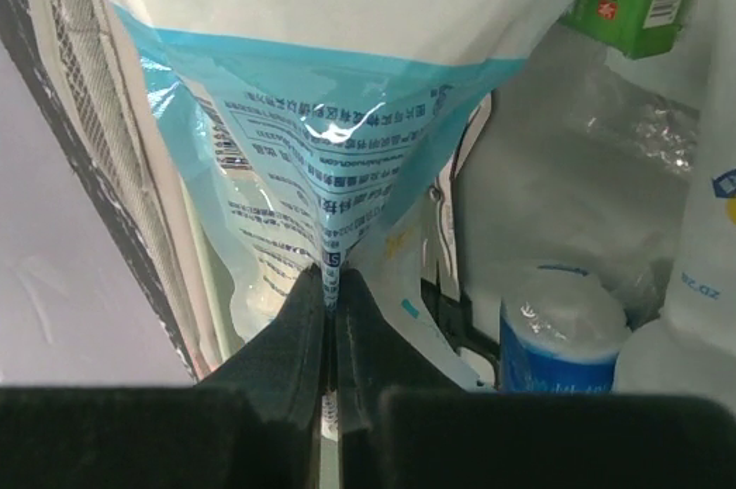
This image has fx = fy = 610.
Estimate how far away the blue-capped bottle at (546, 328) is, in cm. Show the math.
Physical span ≈ 3.3 cm
Endpoints: (500, 328), (629, 328)
Span in the image = 629 − 500 = 129 px
Distance = focal length × physical span ÷ span in the image = 610 × 3.3 ÷ 129 = 15.6 cm
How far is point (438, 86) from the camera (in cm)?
10.1
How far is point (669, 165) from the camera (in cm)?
14.3
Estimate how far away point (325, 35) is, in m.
0.099
